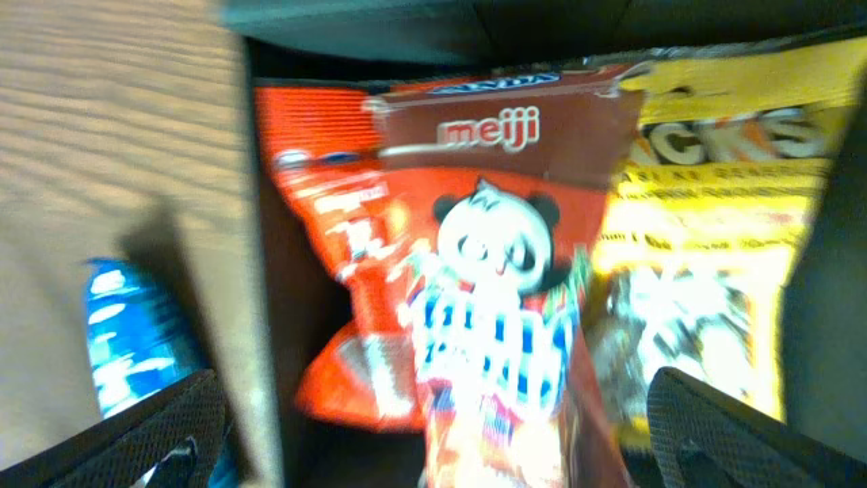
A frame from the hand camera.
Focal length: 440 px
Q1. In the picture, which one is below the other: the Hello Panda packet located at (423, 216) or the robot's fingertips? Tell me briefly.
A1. In the picture, the robot's fingertips are below the Hello Panda packet located at (423, 216).

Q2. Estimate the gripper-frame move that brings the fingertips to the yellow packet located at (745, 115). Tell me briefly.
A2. You'd move 0.100 m right, 0.050 m up and 0.072 m forward.

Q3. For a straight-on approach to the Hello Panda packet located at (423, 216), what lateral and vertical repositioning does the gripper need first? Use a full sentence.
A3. Centering the claw on the Hello Panda packet located at (423, 216) means moving it 0.002 m left and 0.017 m up.

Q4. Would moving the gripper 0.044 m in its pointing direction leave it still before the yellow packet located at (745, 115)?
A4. Yes

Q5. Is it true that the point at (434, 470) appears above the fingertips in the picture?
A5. No.

